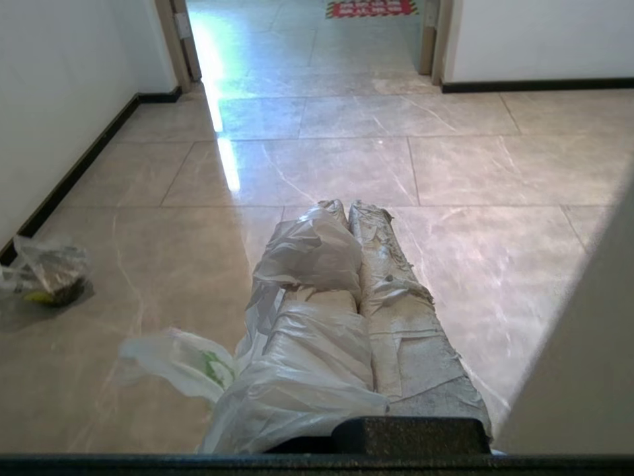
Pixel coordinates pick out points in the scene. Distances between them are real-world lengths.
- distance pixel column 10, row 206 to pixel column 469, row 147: 1.44 m
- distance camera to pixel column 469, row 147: 1.47 m
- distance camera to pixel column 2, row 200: 1.17 m
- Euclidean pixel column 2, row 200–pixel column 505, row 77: 1.84 m
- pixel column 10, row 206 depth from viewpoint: 1.19 m
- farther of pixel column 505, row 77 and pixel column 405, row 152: pixel column 505, row 77
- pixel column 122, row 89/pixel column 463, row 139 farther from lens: pixel column 122, row 89
